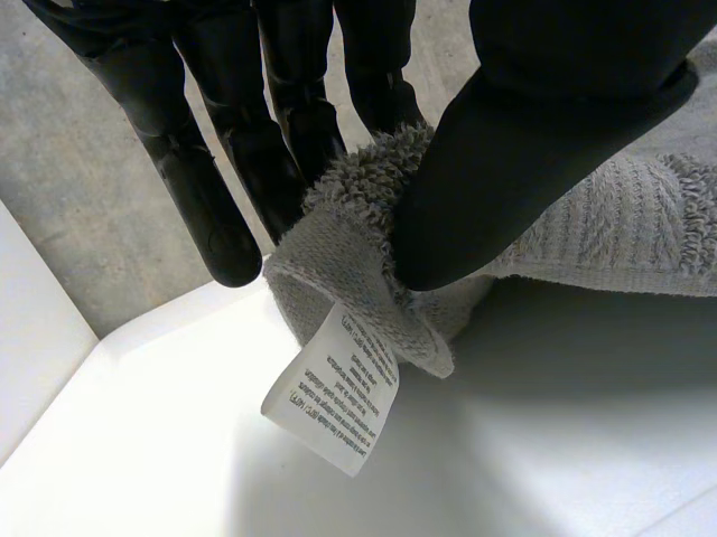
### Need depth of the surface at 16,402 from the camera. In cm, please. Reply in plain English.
Measured from the camera, the surface at 16,402 is 38.2 cm away.

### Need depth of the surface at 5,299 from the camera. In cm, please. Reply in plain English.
Measured from the camera, the surface at 5,299 is 43.4 cm away.

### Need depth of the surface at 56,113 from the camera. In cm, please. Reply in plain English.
Measured from the camera, the surface at 56,113 is 51.1 cm away.

